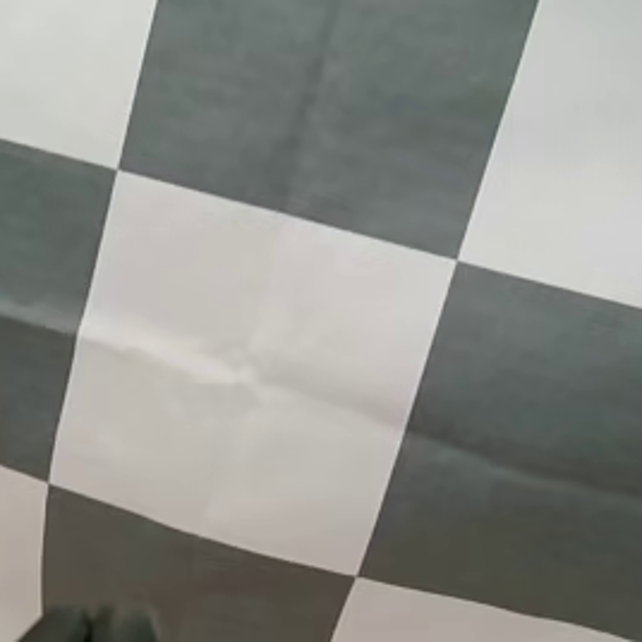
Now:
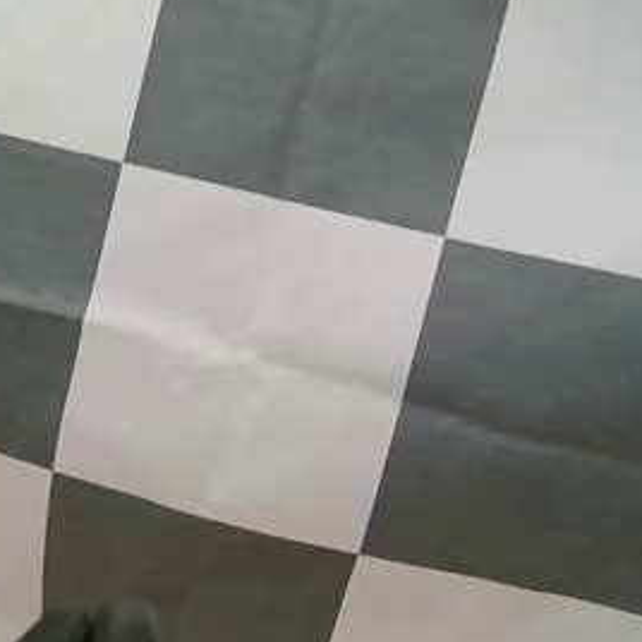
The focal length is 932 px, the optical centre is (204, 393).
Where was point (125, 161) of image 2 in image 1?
[120, 169]
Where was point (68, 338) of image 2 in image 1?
[61, 353]
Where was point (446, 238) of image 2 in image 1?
[459, 262]
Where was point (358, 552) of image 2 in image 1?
[355, 574]
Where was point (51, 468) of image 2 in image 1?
[47, 480]
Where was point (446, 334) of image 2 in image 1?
[454, 363]
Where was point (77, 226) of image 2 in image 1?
[70, 237]
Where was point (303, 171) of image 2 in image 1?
[308, 185]
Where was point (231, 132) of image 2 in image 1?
[232, 141]
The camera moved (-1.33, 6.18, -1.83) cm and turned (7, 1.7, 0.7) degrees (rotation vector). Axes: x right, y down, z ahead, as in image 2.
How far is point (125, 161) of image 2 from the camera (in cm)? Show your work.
Match in image 1: (120, 169)
Lens distortion: small
With the camera's turn undone = (120, 169) rotated by (-7, -1.7, -0.7) degrees = (92, 287)
Disparity in y = 287 - 161 = 126 px
Pixels from centre = 287 - 393 = -106 px
Depth = (focal length × move down - pixels from centre × move ahead) / disparity = (932 × 6.18 - (-106) × (-1.83)) / 126 = (5759.76 - 193.98) / 126 = 5565.78 / 126 = 44.2 cm
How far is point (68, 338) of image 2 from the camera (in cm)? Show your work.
Match in image 1: (61, 353)
Lens distortion: small
With the camera's turn undone = (61, 353) rotated by (-7, -1.7, -0.7) degrees = (32, 469)
Disparity in y = 469 - 338 = 131 px
Pixels from centre = 469 - 393 = 76 px
Depth = (focal length × move down - pixels from centre × move ahead) / disparity = (932 × 6.18 - 76 × (-1.83)) / 131 = (5759.76 - (-139.08)) / 131 = 5898.84 / 131 = 45.0 cm
